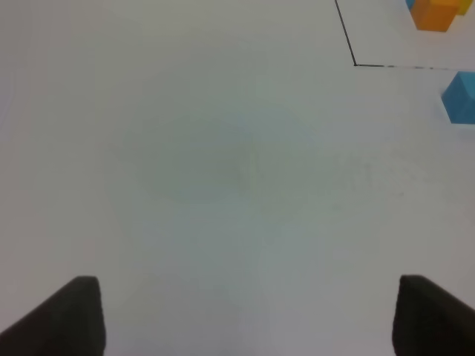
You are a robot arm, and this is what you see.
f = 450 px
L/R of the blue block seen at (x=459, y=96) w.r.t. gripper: right
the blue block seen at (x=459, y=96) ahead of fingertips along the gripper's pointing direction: 36.5 cm
